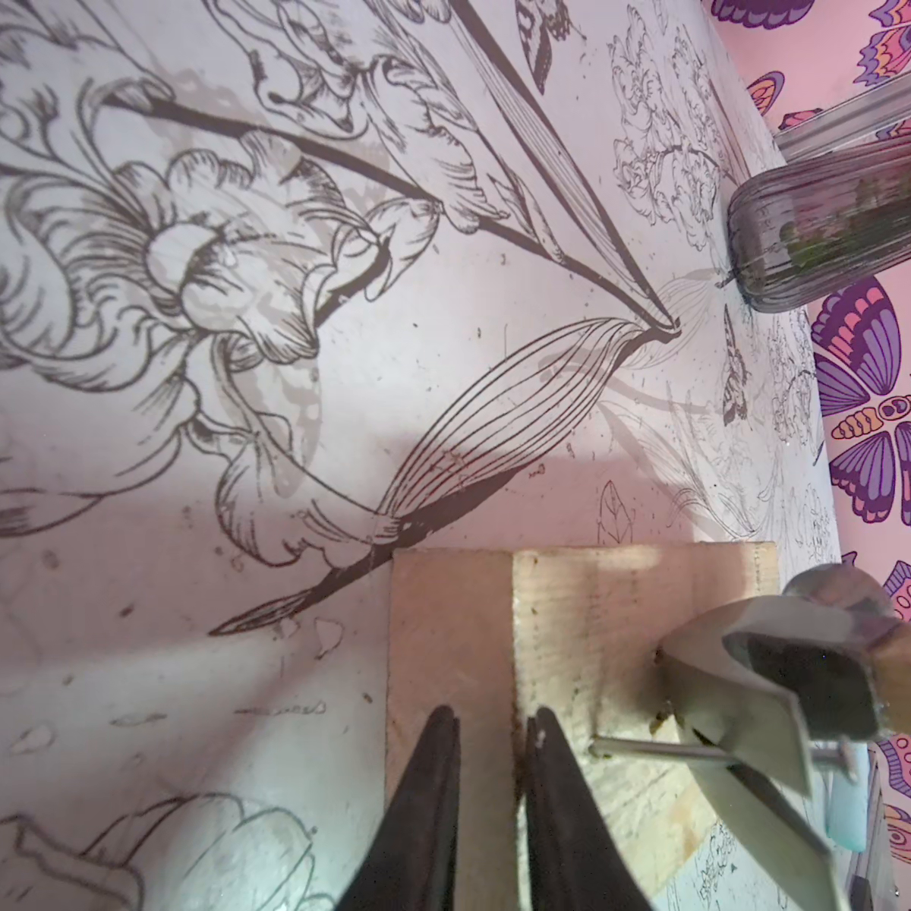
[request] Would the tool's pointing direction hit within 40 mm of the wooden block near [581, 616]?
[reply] yes
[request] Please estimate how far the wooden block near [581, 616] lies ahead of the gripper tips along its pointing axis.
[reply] 3 cm from the fingertips.
